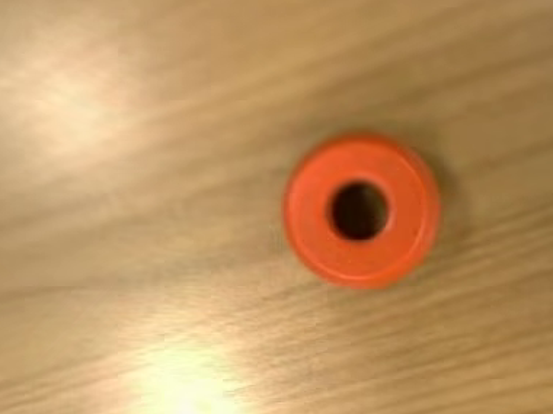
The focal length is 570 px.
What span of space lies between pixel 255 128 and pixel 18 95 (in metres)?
0.084

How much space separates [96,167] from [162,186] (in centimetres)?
2.4

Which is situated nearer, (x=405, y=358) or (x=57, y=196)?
(x=405, y=358)

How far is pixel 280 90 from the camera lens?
0.177 metres

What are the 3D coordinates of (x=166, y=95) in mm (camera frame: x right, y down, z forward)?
(-35, -35, 185)

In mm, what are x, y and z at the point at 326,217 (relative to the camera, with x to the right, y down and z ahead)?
(14, 3, 154)

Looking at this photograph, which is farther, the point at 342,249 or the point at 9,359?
the point at 9,359

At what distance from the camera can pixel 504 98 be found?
162mm

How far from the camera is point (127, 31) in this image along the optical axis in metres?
0.188

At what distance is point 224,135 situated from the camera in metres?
0.181

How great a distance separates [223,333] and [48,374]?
67 mm

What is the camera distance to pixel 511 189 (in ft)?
0.531

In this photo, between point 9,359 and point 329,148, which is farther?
point 9,359

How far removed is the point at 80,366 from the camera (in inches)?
7.61

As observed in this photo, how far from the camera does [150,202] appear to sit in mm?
187

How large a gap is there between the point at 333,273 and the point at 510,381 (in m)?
0.064

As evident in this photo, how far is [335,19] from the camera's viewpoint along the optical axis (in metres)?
0.173
